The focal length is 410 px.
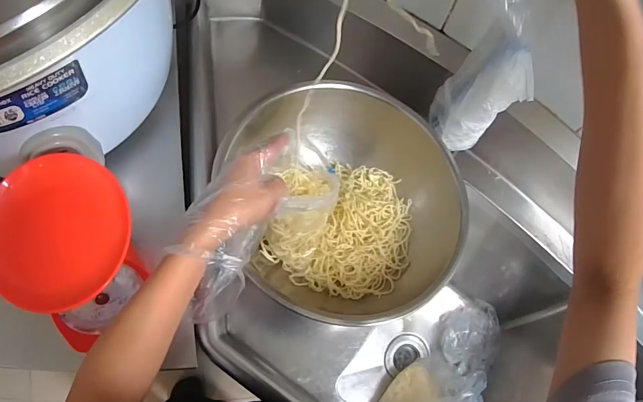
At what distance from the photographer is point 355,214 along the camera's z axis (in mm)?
615

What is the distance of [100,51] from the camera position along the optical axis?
39.9 cm

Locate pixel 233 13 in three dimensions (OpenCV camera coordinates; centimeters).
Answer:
(-16.6, -38.5, 76.9)

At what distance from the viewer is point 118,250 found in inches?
13.45

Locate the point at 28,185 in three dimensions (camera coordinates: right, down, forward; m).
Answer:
(-0.266, -0.013, 0.307)

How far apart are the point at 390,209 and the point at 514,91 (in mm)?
263

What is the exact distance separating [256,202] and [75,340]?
262 millimetres

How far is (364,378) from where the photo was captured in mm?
888

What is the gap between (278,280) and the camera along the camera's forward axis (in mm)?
570

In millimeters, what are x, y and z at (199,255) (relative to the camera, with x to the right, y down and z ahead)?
(-105, 49, 346)

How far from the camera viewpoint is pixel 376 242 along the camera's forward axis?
615mm

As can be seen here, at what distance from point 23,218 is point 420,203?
0.557 meters

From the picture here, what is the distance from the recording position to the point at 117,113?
18.48 inches

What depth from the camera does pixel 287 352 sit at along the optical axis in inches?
22.11

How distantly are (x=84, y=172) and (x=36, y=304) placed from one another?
0.444 feet

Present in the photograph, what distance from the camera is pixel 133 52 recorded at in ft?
1.469
